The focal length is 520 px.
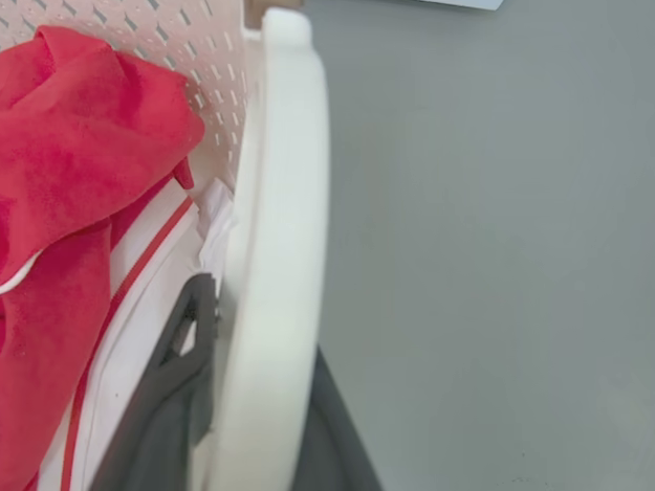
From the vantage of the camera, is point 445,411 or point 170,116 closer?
point 170,116

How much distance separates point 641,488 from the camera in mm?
225

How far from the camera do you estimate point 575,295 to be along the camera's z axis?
0.763ft

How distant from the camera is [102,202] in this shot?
13.6cm

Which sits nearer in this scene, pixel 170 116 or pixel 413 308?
pixel 170 116

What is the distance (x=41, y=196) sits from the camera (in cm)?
12.6

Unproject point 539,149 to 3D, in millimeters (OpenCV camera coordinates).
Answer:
(89, -42, 237)

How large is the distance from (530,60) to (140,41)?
174 millimetres

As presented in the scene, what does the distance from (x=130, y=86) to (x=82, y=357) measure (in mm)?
84

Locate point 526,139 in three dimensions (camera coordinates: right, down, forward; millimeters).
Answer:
(84, -46, 237)

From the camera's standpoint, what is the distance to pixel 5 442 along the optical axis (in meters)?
0.141

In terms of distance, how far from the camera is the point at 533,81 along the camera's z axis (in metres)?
0.240

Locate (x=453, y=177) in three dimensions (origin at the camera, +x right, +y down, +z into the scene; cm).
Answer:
(5.3, -3.0, 23.3)

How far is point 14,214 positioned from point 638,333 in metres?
0.233

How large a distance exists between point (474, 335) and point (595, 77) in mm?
125

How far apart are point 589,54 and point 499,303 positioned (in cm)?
11.7

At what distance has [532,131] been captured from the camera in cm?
23.8

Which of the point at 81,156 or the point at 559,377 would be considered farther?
the point at 559,377

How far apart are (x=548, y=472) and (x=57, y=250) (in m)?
0.201

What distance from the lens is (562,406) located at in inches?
8.95

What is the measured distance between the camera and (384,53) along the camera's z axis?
238 mm
